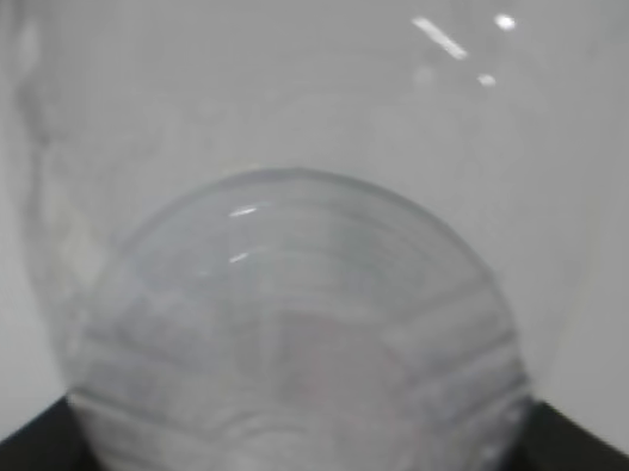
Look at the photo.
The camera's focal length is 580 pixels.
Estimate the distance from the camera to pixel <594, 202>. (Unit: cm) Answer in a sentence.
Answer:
As far as I can tell, pixel <594, 202> is 37.7 centimeters from the camera.
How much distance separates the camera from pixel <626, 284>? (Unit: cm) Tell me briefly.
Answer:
The camera is separated from pixel <626, 284> by 37.1 centimeters.
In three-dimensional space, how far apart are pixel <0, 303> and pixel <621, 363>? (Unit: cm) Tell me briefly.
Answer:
From pixel <0, 303> to pixel <621, 363> it is 47.2 centimeters.
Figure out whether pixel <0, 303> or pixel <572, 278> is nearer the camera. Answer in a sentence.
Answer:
In the comparison between pixel <572, 278> and pixel <0, 303>, the closer to the camera is pixel <572, 278>.
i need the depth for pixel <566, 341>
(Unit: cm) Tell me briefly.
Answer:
The camera is separated from pixel <566, 341> by 38.8 centimeters.
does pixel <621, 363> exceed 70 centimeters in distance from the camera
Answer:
No
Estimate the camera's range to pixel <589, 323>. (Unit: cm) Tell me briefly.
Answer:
The picture puts pixel <589, 323> at a depth of 38.1 centimeters.
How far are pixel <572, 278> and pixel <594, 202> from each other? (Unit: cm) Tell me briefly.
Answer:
The straight-line distance between pixel <572, 278> and pixel <594, 202> is 5.0 centimeters.
